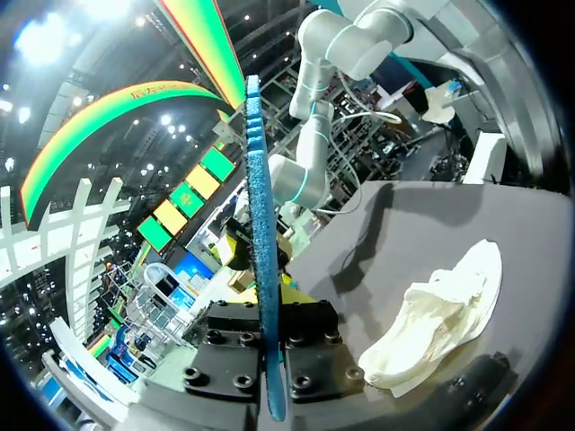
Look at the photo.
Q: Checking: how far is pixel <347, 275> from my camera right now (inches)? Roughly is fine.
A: That's 22in.
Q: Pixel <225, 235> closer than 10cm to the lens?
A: no
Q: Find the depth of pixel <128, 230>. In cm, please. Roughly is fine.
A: About 593cm.
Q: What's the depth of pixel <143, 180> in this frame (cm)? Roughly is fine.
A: Depth: 530cm.
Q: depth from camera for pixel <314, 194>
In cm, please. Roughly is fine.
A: Looks like 45cm.
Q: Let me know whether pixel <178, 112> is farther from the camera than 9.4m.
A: no
